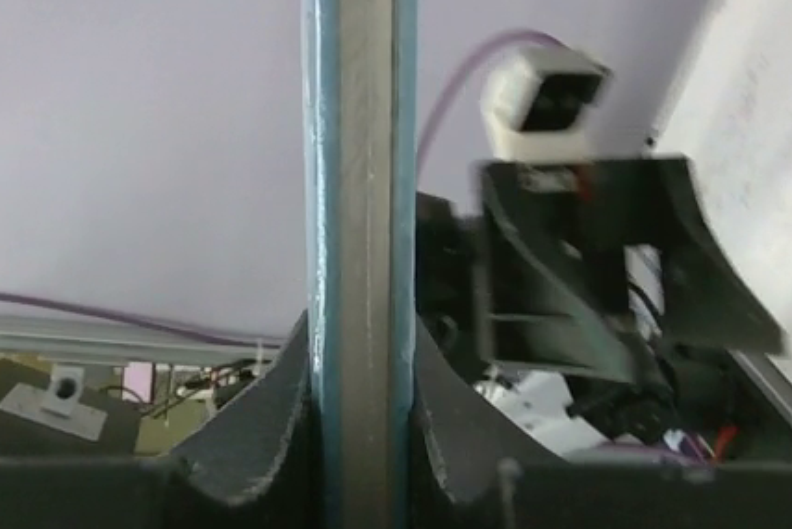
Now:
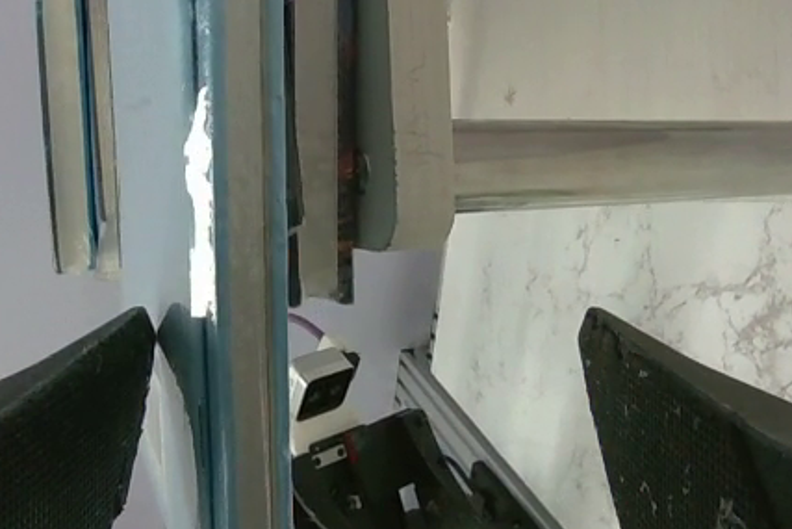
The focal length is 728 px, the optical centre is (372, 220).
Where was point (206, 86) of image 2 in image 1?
moved
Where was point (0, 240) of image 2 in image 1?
out of view
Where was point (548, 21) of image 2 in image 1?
out of view
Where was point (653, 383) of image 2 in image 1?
on the gripper
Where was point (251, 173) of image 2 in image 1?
moved
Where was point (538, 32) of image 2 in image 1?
out of view
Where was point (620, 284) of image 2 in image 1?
out of view
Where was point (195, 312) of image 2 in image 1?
moved
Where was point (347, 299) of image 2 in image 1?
moved
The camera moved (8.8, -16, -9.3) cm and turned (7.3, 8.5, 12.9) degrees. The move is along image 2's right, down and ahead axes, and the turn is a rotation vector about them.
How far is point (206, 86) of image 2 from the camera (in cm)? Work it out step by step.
In image 1: it moved, so can't triangulate
Estimated depth ≈ 11.0 cm
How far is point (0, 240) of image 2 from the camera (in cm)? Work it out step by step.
In image 1: out of view, so can't triangulate
Estimated depth ≈ 73.4 cm
